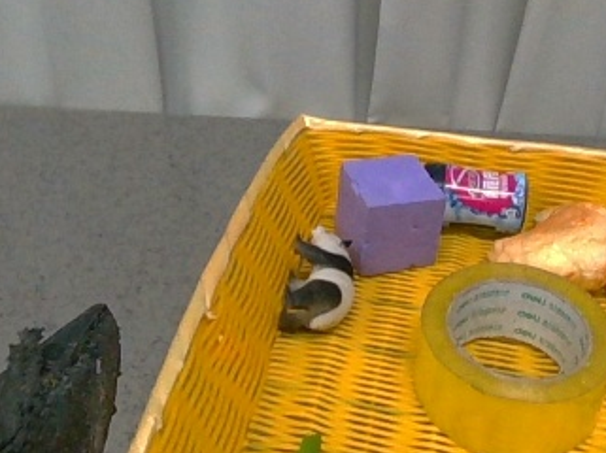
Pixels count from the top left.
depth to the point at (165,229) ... 58.8 centimetres
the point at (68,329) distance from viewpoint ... 9.3 centimetres
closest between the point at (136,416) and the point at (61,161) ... the point at (136,416)
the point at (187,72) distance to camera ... 72.7 centimetres
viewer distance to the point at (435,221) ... 51.6 centimetres
